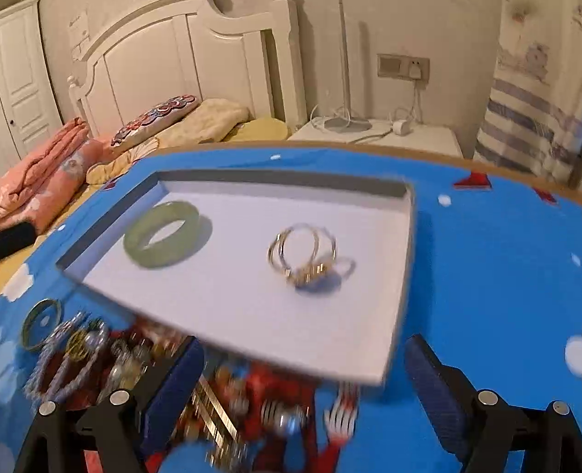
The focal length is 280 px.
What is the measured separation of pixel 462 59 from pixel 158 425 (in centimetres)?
106.2

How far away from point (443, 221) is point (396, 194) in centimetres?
4.9

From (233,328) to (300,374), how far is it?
0.063 m

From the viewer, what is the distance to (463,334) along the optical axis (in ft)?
0.459

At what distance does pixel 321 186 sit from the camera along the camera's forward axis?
251 millimetres

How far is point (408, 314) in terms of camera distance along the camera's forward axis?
159mm

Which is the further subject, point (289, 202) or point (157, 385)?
point (289, 202)

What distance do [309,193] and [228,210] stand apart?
0.261ft

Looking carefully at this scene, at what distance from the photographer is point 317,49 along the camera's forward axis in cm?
84.4

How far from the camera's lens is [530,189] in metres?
0.246

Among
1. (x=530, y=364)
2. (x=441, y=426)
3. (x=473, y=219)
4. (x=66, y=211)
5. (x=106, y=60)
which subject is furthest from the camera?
(x=106, y=60)

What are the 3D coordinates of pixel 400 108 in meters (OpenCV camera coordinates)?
(0.374, -0.458, 0.870)

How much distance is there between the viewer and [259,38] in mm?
832

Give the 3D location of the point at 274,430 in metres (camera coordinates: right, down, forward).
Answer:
(-0.009, 0.096, 0.116)

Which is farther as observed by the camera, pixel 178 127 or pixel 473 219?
pixel 178 127

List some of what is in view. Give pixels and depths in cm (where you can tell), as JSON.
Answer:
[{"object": "thin bangle", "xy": [42, 325]}, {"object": "green jade bangle", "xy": [163, 233]}, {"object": "white tray", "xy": [256, 311], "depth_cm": 17.5}, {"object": "striped curtain", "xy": [527, 118]}, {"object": "gold wire bracelet", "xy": [309, 256]}, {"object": "pink quilt", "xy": [40, 169]}]

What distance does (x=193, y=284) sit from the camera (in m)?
0.201

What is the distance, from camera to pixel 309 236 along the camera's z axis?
224 mm
